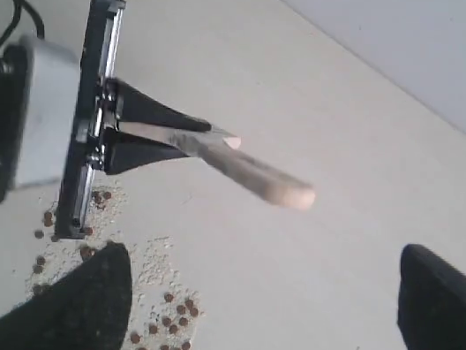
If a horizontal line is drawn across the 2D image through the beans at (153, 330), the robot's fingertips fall above it.
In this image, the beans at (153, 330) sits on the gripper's left.
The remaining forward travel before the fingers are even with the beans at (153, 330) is 22.7 cm.
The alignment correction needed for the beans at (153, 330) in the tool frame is 10.2 cm to the left and 22.4 cm down.
